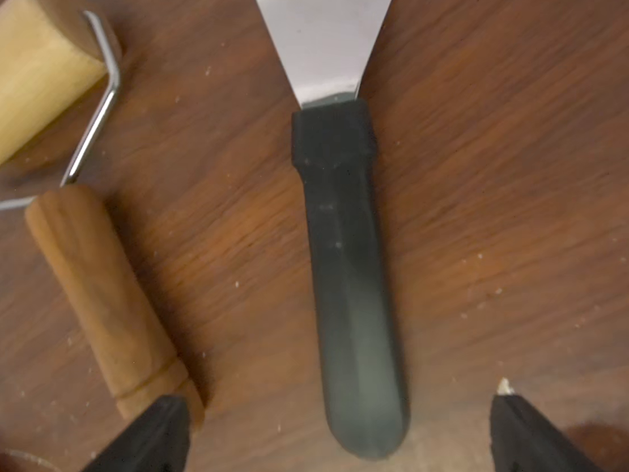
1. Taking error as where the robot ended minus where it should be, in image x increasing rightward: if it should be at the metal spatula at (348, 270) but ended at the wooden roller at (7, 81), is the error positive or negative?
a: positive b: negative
b
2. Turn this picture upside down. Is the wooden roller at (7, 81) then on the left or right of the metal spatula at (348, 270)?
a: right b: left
a
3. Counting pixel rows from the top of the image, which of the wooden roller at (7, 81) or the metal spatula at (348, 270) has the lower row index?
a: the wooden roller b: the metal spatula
a
